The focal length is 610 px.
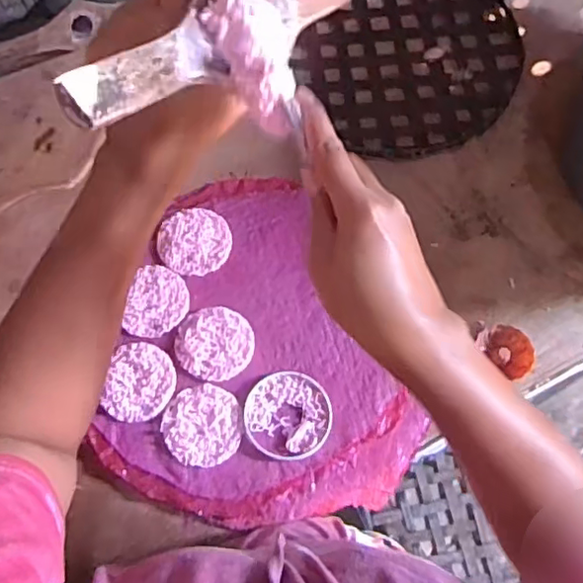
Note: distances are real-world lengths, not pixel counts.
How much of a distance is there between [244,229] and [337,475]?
0.29 metres

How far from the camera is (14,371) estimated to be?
0.39 metres

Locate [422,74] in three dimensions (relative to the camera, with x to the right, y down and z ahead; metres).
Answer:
(0.175, -0.291, 0.823)

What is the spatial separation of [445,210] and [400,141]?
0.11 meters

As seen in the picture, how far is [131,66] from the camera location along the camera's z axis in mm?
298

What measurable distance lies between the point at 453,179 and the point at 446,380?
18.30 inches

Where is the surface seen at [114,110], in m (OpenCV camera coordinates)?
(-0.082, -0.084, 0.285)

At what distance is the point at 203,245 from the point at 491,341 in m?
0.33

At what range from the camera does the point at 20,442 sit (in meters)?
0.39

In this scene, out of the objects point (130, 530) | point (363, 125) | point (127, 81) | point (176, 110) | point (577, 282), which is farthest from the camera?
point (363, 125)

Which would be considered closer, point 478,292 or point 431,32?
point 478,292

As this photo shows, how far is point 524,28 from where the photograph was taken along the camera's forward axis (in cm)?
84.4

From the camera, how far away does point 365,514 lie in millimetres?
1164

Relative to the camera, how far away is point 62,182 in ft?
1.51

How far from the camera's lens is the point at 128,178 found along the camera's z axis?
0.39 metres

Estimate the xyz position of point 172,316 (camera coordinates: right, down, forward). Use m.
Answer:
(-0.129, 0.027, 0.667)

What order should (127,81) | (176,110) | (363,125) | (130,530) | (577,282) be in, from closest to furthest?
(127,81) < (176,110) < (130,530) < (577,282) < (363,125)

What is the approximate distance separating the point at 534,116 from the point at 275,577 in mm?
681

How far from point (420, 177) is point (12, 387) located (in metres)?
0.54

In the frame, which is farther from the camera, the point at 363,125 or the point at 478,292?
the point at 363,125

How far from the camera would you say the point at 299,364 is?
2.146 feet

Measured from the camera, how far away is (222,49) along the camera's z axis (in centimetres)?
34.3

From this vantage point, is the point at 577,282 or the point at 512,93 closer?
the point at 577,282
